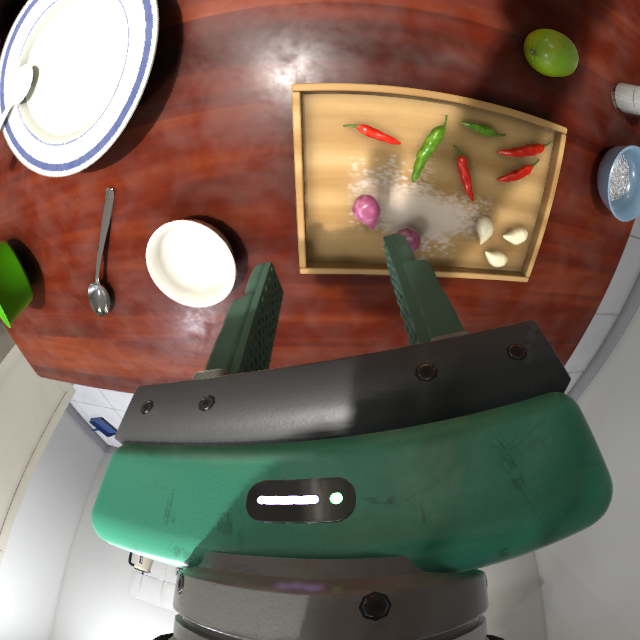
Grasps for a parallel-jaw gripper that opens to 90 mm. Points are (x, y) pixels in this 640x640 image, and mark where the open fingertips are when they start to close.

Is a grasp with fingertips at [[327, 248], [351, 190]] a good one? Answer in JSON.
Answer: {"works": false, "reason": "slips"}

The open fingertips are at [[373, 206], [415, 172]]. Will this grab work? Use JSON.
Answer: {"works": false, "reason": "finger_hits_object"}

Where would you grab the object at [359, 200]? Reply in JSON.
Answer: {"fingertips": [[351, 225], [385, 191]]}

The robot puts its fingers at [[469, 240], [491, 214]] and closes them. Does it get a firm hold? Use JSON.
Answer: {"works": true}

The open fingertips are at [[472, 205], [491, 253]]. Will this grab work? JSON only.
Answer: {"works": false, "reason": "blocked"}

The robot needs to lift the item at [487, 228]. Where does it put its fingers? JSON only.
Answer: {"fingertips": [[466, 230], [498, 225]]}

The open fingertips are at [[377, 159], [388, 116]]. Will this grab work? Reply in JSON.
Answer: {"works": false, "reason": "slips"}

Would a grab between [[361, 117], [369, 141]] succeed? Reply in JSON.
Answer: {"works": false, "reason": "slips"}

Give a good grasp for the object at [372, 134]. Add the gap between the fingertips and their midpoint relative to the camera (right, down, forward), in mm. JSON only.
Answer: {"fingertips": [[356, 153], [380, 107]], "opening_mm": 48, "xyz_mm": [41, -161, 221]}

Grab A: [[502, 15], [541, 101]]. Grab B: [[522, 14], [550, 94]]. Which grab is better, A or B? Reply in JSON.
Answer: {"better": "B", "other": "slips"}

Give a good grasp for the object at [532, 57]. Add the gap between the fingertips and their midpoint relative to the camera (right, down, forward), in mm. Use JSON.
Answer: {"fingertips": [[531, 20], [554, 87]], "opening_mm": 68, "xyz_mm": [200, -238, 141]}

